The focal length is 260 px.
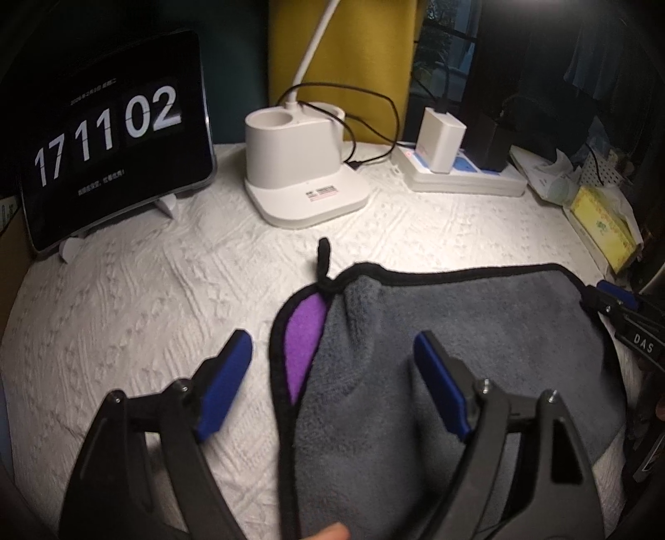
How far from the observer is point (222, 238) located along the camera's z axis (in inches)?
7.35

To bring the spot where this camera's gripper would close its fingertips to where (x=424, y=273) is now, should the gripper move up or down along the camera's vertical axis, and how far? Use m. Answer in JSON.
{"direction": "up", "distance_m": 0.031}

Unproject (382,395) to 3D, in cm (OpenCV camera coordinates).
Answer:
(2.6, 6.5, 11.7)

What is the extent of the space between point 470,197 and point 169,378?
0.32 m

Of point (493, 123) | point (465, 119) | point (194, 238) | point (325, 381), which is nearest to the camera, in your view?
point (325, 381)

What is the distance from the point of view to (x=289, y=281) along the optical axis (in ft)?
0.55

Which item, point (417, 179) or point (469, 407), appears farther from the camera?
point (417, 179)

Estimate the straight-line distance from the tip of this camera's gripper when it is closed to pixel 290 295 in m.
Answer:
0.04

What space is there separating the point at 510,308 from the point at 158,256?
27.4 centimetres

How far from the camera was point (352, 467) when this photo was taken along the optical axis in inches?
3.59

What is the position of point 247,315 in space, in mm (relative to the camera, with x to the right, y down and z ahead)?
(-51, 29, 150)

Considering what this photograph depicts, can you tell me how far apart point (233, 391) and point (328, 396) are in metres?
0.04

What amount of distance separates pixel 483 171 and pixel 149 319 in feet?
1.18

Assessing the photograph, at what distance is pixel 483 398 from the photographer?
64mm

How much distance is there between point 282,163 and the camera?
0.650ft

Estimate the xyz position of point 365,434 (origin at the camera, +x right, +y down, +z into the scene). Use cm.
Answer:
(1.6, 7.9, 10.2)

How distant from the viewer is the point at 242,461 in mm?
97

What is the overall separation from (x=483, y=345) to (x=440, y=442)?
67 mm

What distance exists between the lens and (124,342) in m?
0.12

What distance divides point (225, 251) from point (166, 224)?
0.249 feet

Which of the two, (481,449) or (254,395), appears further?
(254,395)

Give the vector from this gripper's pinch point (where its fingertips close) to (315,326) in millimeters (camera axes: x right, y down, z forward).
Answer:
(-9, 0, 17)

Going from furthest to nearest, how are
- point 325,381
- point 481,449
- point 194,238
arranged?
point 194,238, point 325,381, point 481,449

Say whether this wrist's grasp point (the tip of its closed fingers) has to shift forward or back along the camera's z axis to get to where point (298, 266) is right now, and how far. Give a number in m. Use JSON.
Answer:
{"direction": "forward", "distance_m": 0.046}

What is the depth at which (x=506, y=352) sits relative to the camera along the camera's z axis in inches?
5.20

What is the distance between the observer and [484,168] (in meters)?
0.25

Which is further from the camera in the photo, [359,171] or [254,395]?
[359,171]
